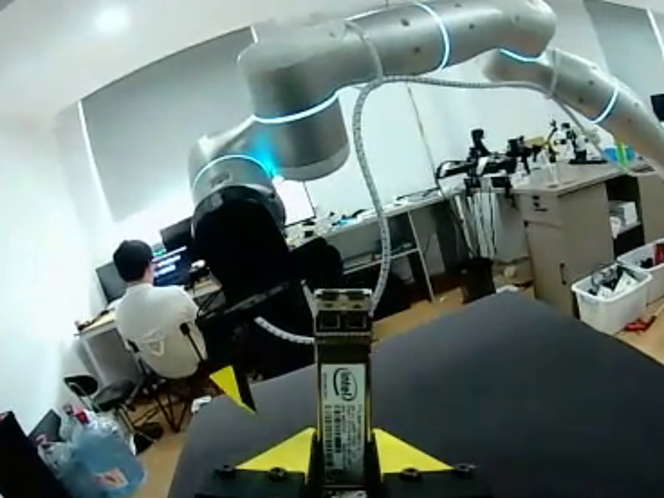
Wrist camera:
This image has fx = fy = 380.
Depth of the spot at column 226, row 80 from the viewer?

2.82 meters

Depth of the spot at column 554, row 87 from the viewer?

0.50 meters

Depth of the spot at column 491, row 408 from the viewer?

0.42 meters

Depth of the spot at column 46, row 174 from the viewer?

2.48 meters

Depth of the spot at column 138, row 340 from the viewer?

1.90 meters

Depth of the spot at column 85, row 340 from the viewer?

2.35 meters

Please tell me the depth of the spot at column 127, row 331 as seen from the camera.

1.91 meters

